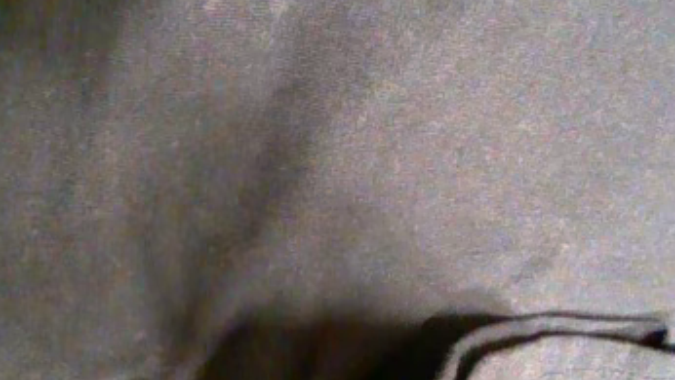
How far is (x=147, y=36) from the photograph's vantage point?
11.6 centimetres

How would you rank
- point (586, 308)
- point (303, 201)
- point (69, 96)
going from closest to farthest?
point (69, 96) < point (303, 201) < point (586, 308)

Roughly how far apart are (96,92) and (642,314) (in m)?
0.163

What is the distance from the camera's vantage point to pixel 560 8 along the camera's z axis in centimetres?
13.7

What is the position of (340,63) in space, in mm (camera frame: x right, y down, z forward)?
(1, -25, 129)

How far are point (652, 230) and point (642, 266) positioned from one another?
1.2 centimetres

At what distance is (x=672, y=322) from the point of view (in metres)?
0.193

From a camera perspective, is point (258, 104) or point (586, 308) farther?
point (586, 308)

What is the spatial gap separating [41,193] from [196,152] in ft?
0.102

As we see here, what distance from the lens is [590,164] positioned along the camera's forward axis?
0.518 ft

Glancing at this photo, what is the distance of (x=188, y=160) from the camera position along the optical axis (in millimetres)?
131

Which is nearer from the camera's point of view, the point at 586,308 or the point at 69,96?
the point at 69,96

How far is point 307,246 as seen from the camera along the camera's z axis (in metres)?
0.145

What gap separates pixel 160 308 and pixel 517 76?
96mm

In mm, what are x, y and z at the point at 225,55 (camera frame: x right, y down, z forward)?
(-21, -25, 123)

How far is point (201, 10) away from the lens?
0.117 metres

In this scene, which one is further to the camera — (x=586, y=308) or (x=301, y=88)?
(x=586, y=308)

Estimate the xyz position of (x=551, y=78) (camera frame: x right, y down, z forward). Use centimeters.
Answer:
(4.8, -2.5, 14.4)

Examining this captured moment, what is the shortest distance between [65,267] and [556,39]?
116mm

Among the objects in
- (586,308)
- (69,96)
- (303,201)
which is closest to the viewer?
(69,96)

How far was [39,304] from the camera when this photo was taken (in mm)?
134

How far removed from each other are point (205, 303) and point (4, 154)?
0.053 metres

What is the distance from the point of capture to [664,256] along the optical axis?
17.9 centimetres
